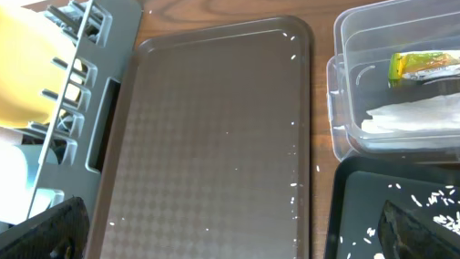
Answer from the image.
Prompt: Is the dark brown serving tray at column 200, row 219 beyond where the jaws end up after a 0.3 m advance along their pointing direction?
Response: No

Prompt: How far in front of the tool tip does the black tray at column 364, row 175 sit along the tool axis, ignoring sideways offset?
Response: 19.4 cm

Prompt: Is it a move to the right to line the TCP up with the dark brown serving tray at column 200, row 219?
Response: No

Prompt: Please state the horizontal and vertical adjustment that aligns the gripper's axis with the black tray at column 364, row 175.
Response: Right: 14.6 cm / down: 12.1 cm

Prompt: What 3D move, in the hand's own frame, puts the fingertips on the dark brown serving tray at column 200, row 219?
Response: Left: 3.8 cm / down: 20.3 cm / forward: 21.4 cm

